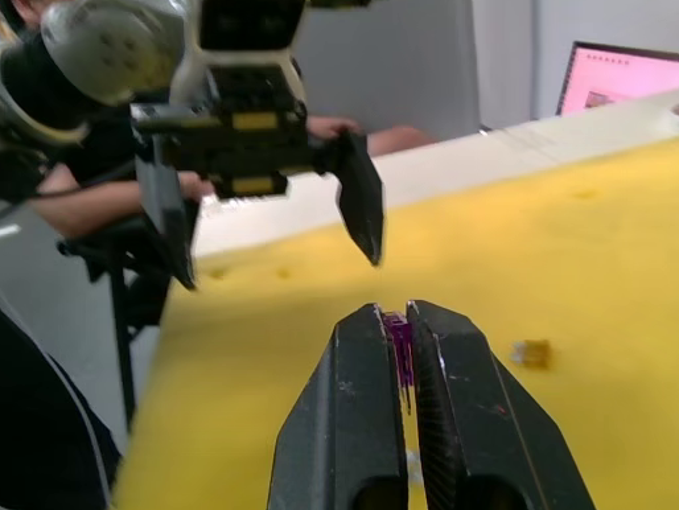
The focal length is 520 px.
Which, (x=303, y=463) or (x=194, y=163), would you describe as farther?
(x=194, y=163)

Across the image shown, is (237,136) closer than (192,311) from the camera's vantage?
Yes

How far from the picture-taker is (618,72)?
98.5 centimetres

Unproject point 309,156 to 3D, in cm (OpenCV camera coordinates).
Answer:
(-1.5, -4.9, 26.3)

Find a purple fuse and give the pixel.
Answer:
(396, 342)

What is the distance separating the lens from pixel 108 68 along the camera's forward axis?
0.969 feet

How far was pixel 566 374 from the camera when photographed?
254 mm

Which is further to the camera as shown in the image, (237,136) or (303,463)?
(237,136)

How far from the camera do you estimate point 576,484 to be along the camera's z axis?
0.059m

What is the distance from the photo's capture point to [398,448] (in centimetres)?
6.0

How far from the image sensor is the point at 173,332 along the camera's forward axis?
358mm

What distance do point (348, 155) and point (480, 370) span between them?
0.642ft

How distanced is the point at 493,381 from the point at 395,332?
1.02 inches

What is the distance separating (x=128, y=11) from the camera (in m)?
0.274

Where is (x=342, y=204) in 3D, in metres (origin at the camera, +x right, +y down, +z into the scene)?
(0.002, -0.025, 0.255)

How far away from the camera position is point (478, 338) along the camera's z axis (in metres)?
0.078

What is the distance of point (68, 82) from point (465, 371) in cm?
31.2

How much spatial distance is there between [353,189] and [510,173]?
0.344 meters
